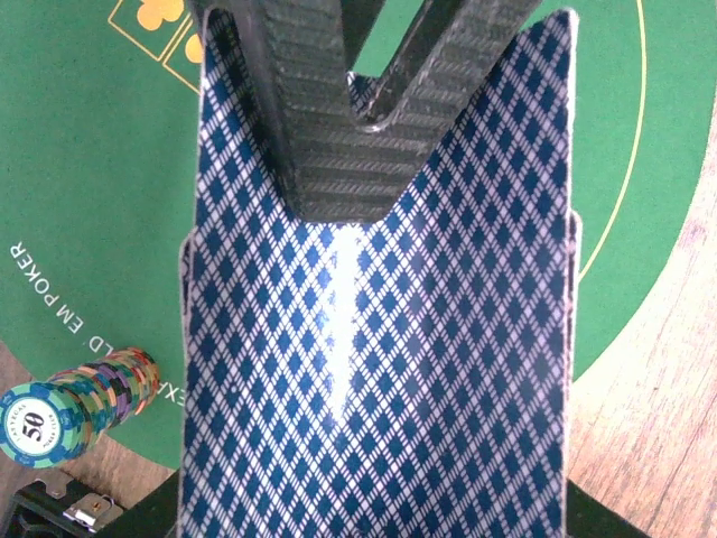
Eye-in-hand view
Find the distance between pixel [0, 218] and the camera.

Approx. 286 mm

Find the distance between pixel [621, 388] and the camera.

Approx. 249 mm

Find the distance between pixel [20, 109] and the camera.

Approx. 279 mm

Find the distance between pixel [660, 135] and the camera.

Approx. 235 mm

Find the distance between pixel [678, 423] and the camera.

Approx. 246 mm

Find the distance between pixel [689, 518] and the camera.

Approx. 249 mm

